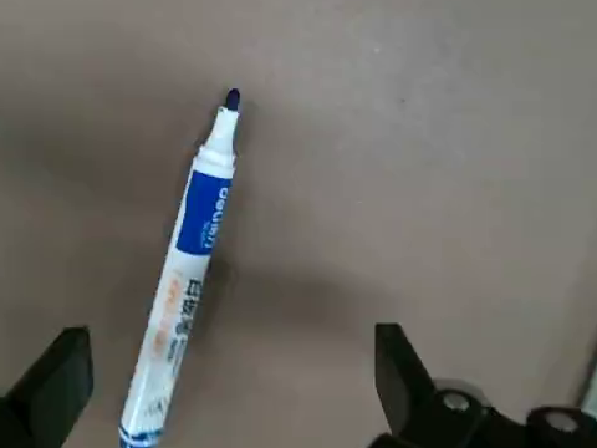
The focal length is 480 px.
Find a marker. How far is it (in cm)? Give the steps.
Position in the image: (203, 207)
Edge pixels: (163, 266), (205, 278)
Size in pixels = √((205 − 163)² + (278 − 266)²) = 44 px
Physical size ≈ 1.5 cm
Distance = focal length × physical size ÷ size in pixels = 480 × 1.5 ÷ 44 = 16.4 cm
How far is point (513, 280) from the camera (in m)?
0.183
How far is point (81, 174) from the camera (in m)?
0.174
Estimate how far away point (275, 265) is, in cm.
17.9
